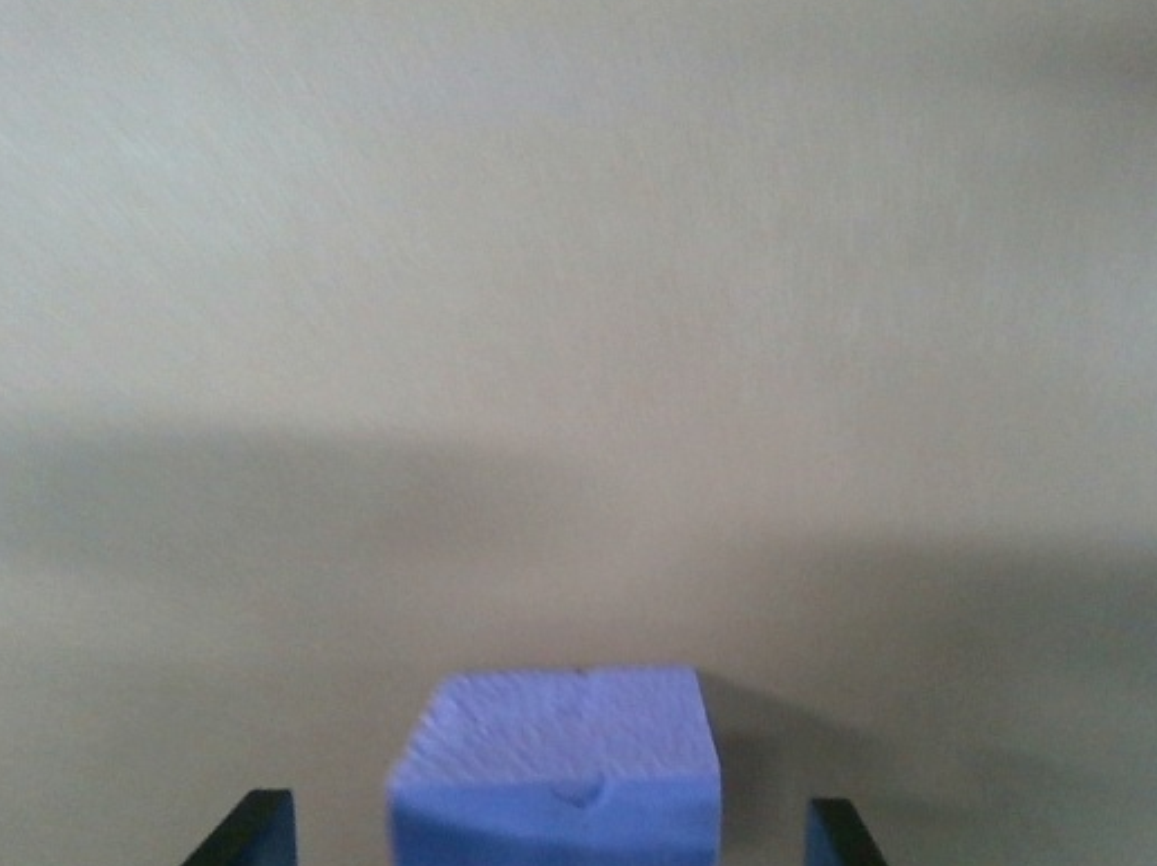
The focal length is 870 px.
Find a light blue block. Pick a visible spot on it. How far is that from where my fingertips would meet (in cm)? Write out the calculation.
Where the fingertips would meet: pixel (552, 841), depth ≈ 16.4 cm
Light blue block: pixel (551, 793), depth ≈ 14.0 cm
Forward = object depth − fingertip depth = 14.0 − 16.4 = -2.4 cm
Right of the fingertips ≈ 0.1 cm
Down from the fingertips ≈ -1.7 cm
Straight-line distance = √(forward² + right² + down²) = √((-2.4)² + 0.1² + (-1.7)²) = 2.9 cm
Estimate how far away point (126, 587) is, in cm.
19.8
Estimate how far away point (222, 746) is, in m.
0.20
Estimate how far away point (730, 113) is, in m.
0.18
